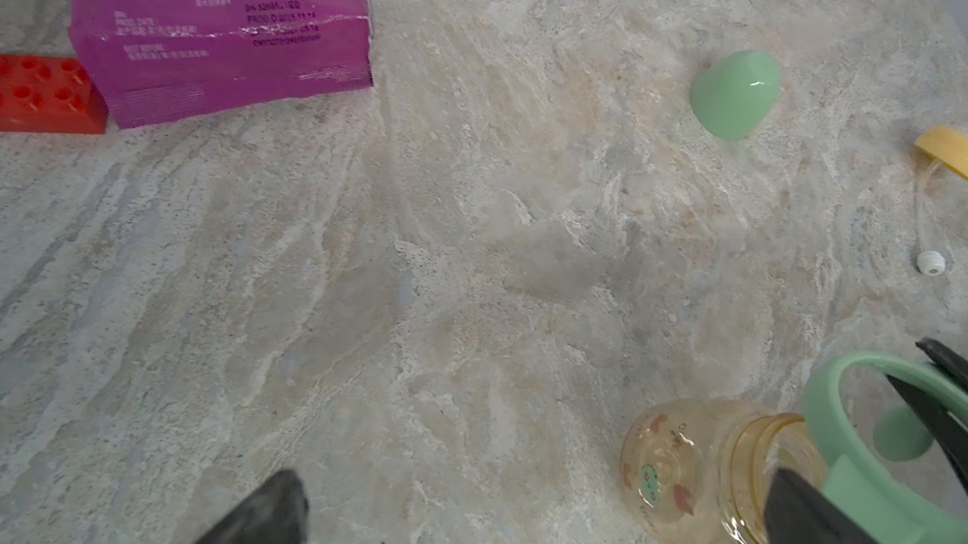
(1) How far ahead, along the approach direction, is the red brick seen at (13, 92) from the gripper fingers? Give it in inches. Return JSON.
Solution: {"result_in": 6.8}
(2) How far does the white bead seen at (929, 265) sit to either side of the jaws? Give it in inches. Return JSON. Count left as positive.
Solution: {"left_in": -12.5}
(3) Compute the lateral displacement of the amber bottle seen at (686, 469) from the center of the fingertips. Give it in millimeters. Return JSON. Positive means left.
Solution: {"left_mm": -66}
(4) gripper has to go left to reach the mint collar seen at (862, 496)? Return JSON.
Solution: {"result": false}
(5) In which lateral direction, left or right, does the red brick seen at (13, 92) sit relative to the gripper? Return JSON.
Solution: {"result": "left"}
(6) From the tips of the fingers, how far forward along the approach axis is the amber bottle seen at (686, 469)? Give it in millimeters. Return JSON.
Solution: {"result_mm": 80}
